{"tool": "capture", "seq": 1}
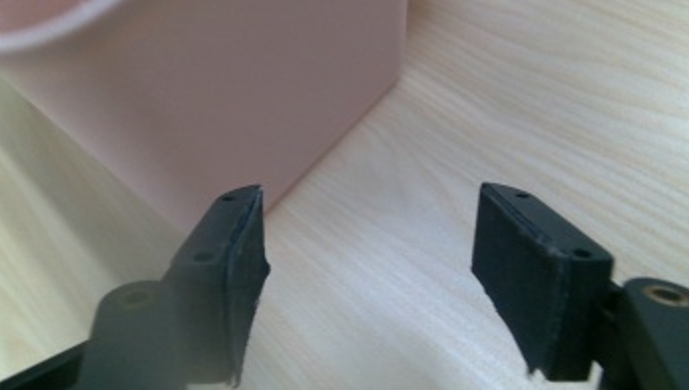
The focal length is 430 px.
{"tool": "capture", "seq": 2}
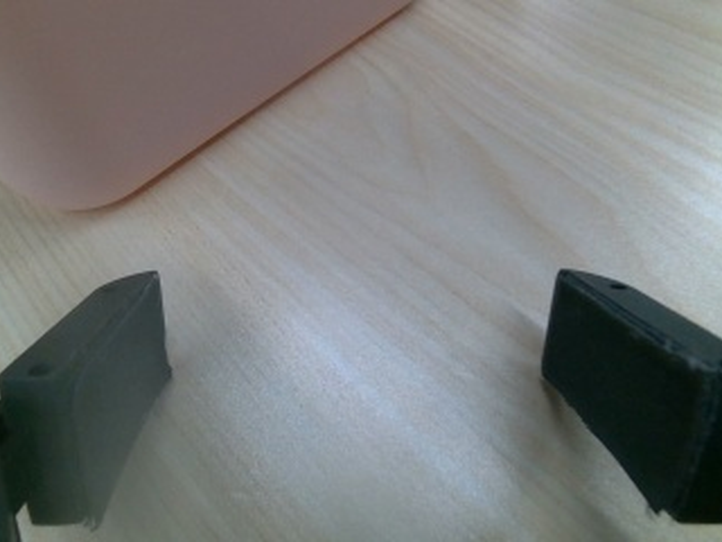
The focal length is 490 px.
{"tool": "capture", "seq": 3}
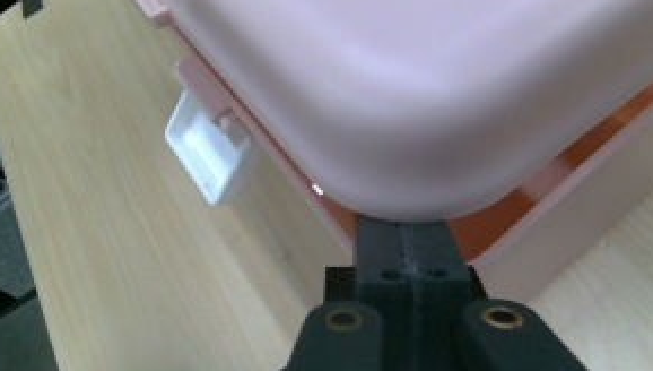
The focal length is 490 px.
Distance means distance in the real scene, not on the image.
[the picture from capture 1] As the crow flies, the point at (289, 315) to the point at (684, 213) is 173 mm.
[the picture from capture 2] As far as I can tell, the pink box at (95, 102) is 94 mm from the camera.
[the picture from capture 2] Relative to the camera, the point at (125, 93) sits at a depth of 98 mm.
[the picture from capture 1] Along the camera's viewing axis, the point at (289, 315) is 185 mm out.
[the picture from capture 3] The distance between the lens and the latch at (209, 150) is 189 mm.
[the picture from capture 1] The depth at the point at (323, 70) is 179 mm.
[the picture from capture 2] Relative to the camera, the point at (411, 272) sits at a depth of 117 mm.
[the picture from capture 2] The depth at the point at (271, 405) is 99 mm.
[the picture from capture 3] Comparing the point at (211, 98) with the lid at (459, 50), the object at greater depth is the point at (211, 98).
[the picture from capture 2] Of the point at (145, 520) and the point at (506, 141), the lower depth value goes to the point at (145, 520).
